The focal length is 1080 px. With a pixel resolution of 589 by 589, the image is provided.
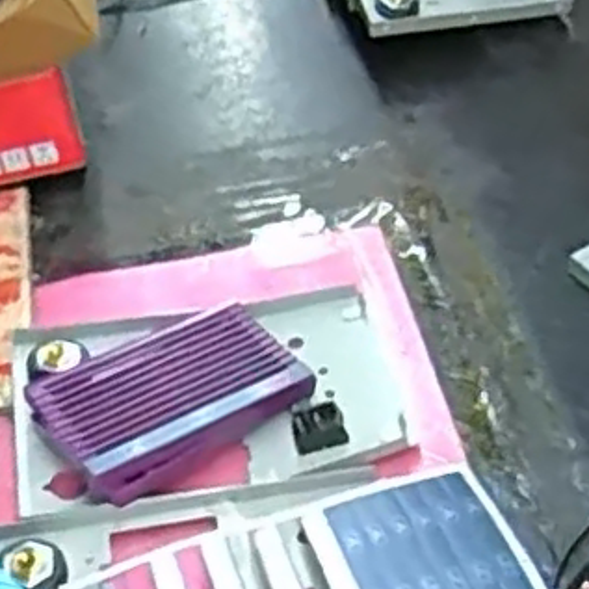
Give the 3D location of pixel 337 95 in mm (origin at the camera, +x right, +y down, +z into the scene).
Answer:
(39, -171, 982)

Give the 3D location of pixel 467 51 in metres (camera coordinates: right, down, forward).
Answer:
(0.159, -0.218, 1.018)

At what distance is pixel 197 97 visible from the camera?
1.000m

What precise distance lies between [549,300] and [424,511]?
225mm

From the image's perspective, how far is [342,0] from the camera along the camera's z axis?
106.8 centimetres

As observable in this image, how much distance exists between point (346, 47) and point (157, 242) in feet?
1.047

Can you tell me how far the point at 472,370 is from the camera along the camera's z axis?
2.337ft

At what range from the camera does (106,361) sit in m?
0.681

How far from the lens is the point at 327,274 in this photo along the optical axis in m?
0.782

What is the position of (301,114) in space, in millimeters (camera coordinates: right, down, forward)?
(8, -151, 960)

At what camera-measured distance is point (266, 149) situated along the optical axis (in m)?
0.925

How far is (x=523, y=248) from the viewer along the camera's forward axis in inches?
31.42

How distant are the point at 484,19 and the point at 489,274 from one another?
1.014 feet

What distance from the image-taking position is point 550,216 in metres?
0.820

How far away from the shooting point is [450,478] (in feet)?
2.004

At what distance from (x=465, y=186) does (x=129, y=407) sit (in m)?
0.355

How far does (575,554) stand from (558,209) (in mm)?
315

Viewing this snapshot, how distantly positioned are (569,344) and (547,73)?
1.233 ft
